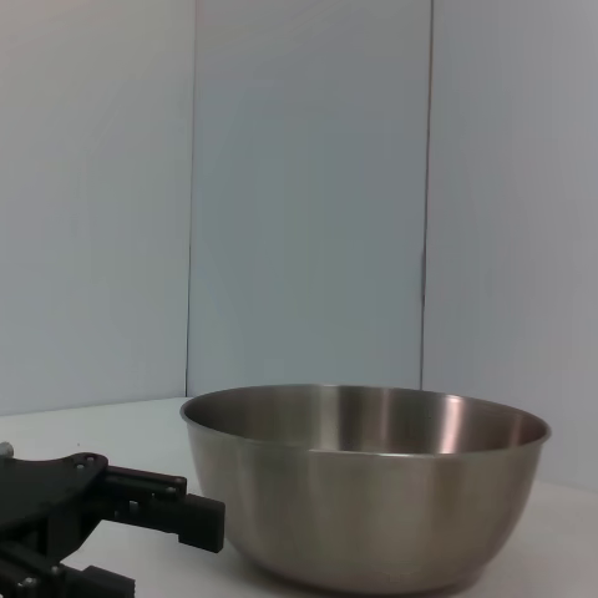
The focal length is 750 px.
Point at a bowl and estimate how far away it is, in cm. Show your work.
Pixel: (366, 487)
Edges: (200, 482), (527, 498)
Span in the image = sqrt((527 - 200)**2 + (498 - 482)**2) = 327 px
True span ~ 18.0 cm
Distance = focal length * true span / span in the image = 750 * 18.0 / 327 = 41.3 cm
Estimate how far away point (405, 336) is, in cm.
79.1
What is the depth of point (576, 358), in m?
0.651
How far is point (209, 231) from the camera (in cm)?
104.5
